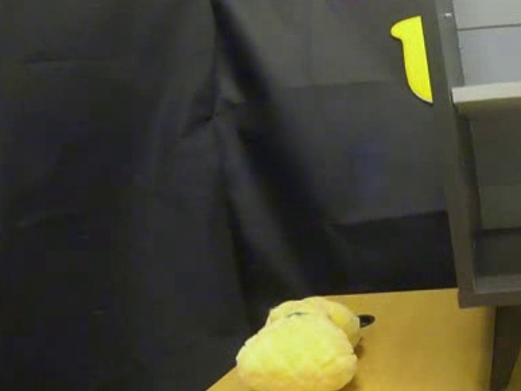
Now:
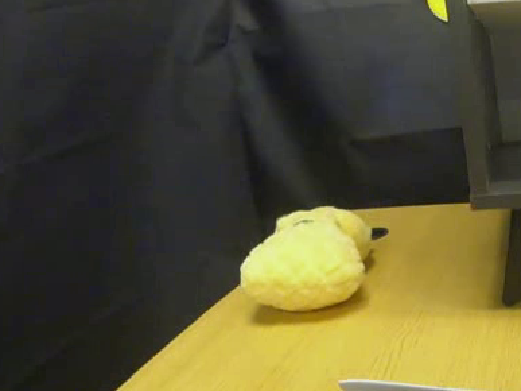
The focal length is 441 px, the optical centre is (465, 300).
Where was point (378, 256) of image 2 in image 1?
[368, 344]
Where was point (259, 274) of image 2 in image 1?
[256, 365]
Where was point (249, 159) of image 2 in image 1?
[235, 240]
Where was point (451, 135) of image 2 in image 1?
[434, 221]
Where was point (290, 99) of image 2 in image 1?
[275, 179]
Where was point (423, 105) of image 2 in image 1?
[404, 189]
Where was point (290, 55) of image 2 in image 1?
[275, 135]
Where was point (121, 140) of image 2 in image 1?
[111, 213]
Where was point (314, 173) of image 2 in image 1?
[299, 255]
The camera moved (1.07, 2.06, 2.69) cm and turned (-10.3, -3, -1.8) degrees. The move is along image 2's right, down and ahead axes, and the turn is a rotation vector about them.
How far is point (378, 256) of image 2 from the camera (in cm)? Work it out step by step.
In image 1: (368, 344)
Lens distortion: too large to triangulate
Depth ≈ 57.0 cm
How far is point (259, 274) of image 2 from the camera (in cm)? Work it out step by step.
In image 1: (256, 365)
Lens distortion: too large to triangulate
Depth ≈ 41.4 cm
